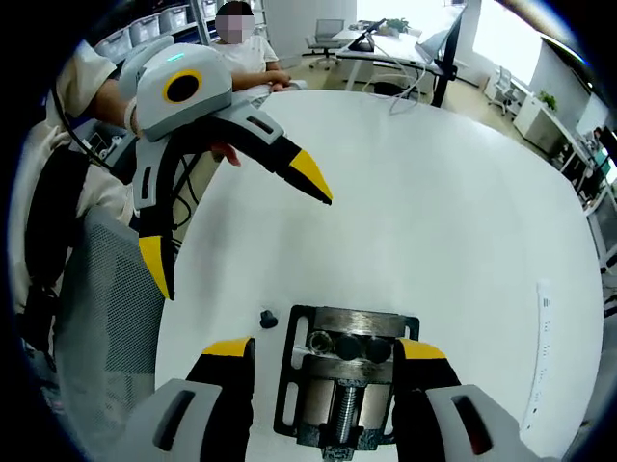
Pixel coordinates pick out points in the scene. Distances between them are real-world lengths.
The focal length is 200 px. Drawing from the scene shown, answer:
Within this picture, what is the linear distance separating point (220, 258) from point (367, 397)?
22.9 cm

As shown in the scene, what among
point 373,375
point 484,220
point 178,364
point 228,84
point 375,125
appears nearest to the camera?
point 228,84

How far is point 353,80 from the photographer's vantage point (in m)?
1.39

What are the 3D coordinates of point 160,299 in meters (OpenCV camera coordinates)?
(-0.237, 0.082, 0.233)

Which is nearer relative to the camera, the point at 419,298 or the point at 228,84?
the point at 228,84

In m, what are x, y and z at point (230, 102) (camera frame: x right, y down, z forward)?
(-0.074, -0.121, 0.130)

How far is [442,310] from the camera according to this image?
196mm

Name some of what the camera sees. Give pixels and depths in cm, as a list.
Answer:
- stopper (268, 319): 19.4 cm

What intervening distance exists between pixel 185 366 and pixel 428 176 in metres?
0.44

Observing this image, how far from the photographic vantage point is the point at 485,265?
0.21 m

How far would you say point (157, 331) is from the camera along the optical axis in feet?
0.73

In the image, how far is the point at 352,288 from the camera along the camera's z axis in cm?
21.6

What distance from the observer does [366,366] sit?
0.14 meters

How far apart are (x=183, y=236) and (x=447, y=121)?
4.614 ft

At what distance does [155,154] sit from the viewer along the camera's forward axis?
4.35 inches

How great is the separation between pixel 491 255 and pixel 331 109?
413mm

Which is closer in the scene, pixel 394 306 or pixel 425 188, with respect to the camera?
pixel 394 306

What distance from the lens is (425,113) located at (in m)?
0.37
